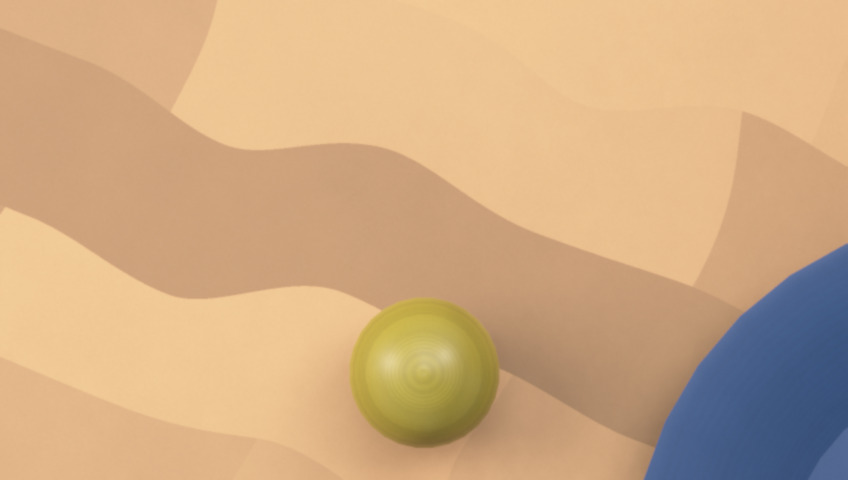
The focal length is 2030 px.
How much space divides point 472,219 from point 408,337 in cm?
4.8

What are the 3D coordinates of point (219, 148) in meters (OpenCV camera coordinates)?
(-0.051, -0.023, 0.508)

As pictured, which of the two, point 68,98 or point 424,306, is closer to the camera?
point 424,306

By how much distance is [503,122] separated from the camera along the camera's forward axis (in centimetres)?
50.8

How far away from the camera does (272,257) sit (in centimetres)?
50.6

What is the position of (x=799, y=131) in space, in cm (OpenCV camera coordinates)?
(9.4, -2.7, 50.7)

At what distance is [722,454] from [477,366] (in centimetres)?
6.6

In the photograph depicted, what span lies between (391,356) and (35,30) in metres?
0.13

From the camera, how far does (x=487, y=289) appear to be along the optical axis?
505mm

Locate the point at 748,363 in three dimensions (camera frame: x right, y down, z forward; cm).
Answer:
(7.8, 3.0, 48.9)

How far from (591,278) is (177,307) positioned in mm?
103

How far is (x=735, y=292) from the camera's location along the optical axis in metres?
0.51

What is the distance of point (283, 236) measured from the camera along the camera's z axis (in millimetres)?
507

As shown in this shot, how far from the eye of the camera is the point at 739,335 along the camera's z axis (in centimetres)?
48.7

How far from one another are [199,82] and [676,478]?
15.3 centimetres

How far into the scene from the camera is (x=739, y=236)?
50.5cm

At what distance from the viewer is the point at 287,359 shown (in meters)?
0.51

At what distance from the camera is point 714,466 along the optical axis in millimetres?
489

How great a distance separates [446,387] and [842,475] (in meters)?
0.10
